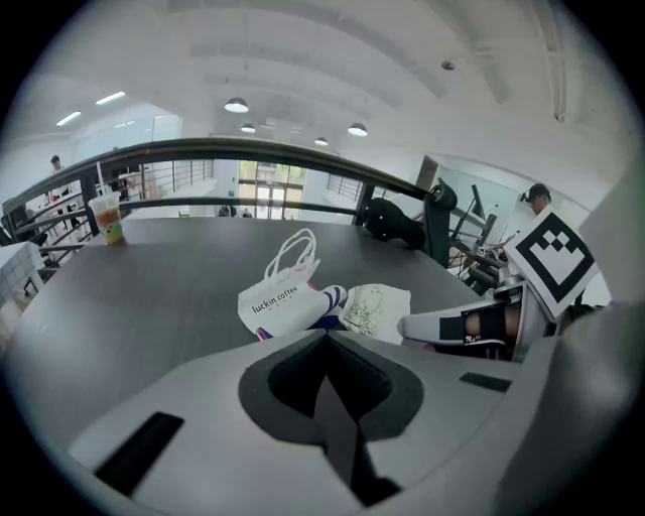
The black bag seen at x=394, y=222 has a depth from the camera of 52.0cm.
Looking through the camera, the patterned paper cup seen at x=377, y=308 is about 18.5cm away.
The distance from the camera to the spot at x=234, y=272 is 25.8cm.
